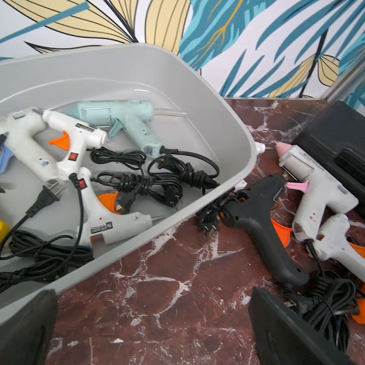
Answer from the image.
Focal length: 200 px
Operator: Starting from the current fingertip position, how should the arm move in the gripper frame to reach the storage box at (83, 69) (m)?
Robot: 0.130 metres left, 0.090 metres up and 0.363 metres forward
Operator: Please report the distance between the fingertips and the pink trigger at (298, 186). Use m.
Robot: 0.391 metres
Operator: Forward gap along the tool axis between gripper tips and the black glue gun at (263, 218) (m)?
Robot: 0.195 metres
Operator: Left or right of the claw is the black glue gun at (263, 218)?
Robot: right
